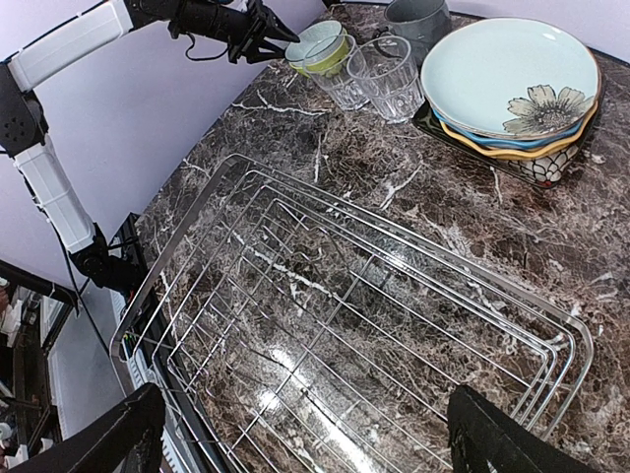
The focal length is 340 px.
camera range to pixel (351, 424): 29.4 centimeters.
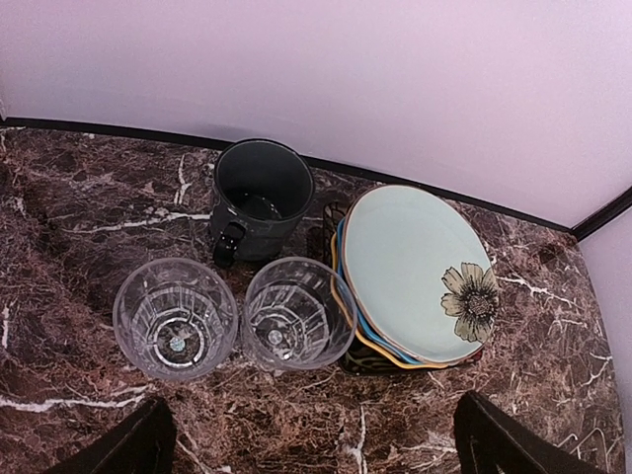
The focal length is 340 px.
camera range to the dark grey mug located at (262, 193): 35.9 centimeters.
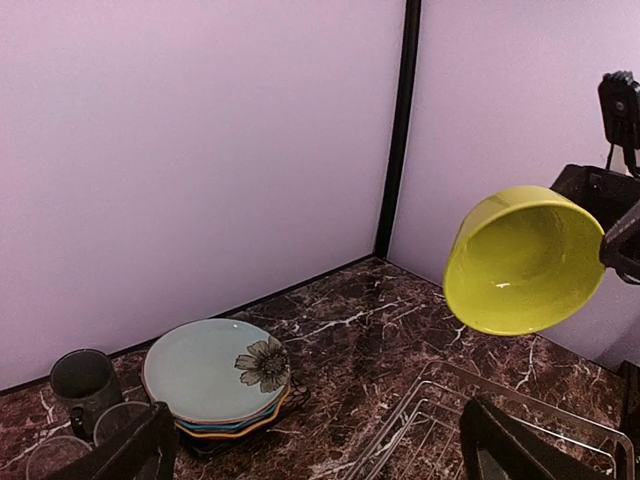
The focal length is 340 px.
camera range to the pale teal floral plate located at (212, 369): 42.6 centimeters.
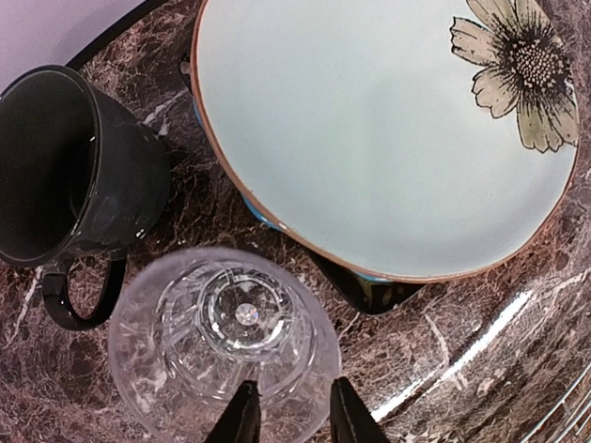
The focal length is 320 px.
camera range to the dark grey mug located at (66, 164): 16.9 centimeters.
